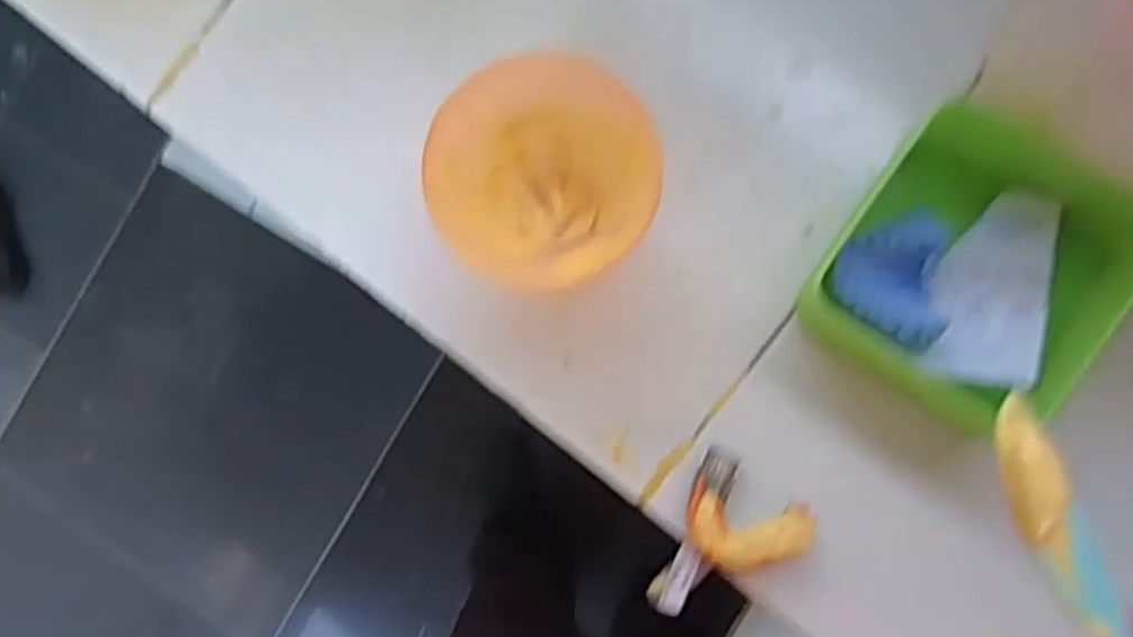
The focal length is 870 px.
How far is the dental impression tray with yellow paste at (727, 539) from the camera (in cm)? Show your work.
Edge pixels: (735, 458), (664, 615)
Actual span ≈ 9.6 cm
Span in pixels = √((735 - 664)² + (615 - 458)²) = 172 px
Depth = focal length · actual span / span in pixels = 870 · 9.6 / 172 = 48.6 cm
